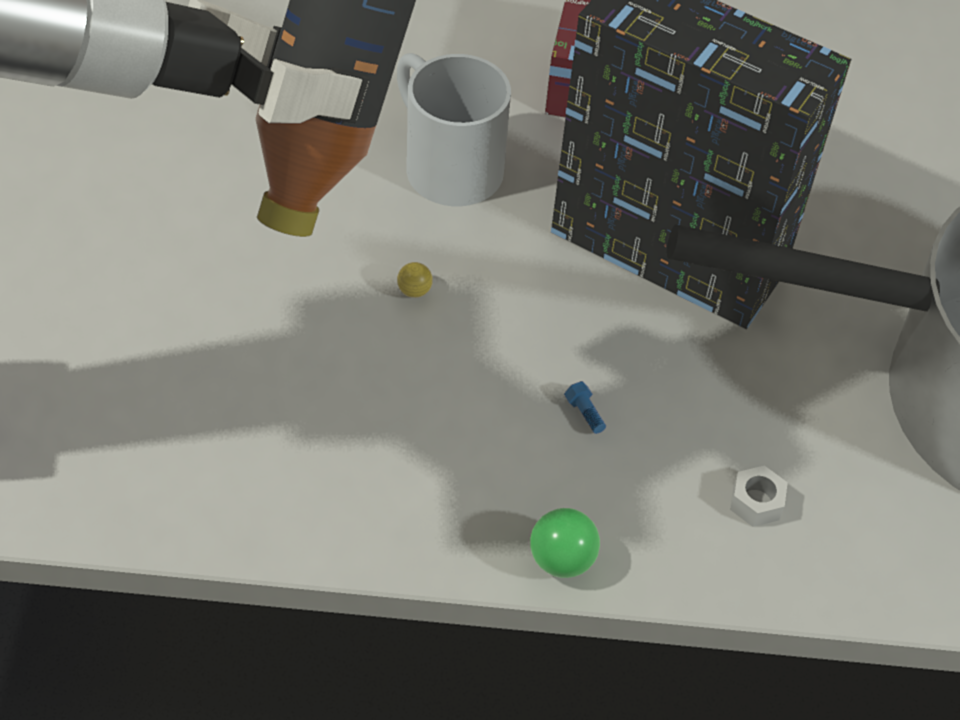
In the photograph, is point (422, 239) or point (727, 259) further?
point (422, 239)

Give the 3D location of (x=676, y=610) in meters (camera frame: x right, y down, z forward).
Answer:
(0.121, 0.154, 0.995)

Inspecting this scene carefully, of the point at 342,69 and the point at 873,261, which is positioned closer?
the point at 342,69

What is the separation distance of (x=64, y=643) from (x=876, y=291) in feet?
3.682

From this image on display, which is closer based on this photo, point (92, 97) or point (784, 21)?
point (92, 97)

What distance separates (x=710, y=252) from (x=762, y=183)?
0.069 meters

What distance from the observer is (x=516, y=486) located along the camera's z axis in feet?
3.422

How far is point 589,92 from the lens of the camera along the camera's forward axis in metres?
1.054

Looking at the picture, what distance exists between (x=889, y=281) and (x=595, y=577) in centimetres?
25.9

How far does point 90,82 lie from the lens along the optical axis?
0.725 meters

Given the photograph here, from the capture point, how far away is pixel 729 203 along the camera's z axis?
3.454 ft

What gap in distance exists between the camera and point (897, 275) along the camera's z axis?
1.010m

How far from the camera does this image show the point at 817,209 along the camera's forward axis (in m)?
1.203

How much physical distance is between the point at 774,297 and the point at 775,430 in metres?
0.115

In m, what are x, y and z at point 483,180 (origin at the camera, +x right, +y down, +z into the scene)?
(0.003, -0.130, 1.173)

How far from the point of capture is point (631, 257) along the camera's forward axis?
114.4cm

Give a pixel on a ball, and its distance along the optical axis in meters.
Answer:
(414,279), 1.114 meters

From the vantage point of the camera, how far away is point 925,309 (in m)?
1.018

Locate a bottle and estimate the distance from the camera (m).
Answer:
(318,139), 0.794 m
